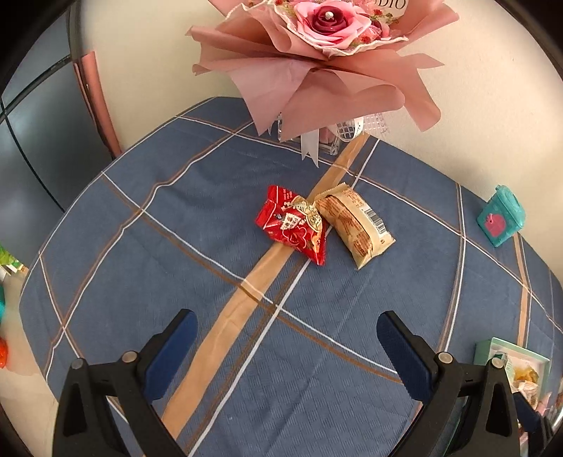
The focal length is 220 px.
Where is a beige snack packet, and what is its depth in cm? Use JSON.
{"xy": [362, 230], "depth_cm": 21.3}
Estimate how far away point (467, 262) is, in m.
0.234
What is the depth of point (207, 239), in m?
0.237
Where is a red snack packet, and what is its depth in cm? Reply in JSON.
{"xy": [288, 218], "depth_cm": 20.2}
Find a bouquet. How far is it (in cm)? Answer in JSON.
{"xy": [321, 64], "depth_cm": 17.6}
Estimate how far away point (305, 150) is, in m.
0.264
